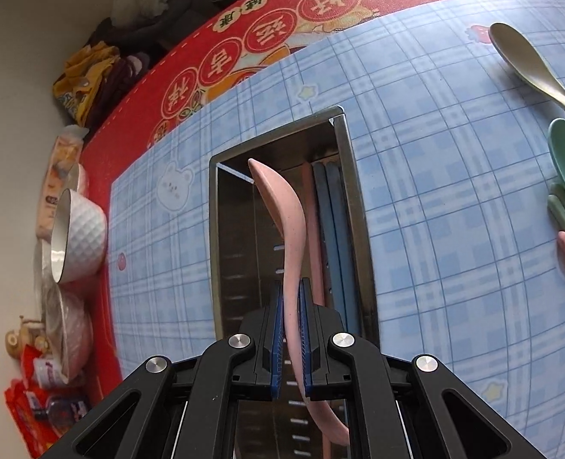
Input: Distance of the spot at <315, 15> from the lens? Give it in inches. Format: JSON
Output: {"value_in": 8}
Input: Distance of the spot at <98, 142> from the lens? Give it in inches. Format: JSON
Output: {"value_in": 18}
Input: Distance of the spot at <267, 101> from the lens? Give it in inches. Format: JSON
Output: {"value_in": 8}
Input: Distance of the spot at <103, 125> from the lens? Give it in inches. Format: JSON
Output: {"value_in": 18}
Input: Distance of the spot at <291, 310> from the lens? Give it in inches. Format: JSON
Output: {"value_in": 4}
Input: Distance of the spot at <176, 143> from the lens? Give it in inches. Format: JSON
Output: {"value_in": 11}
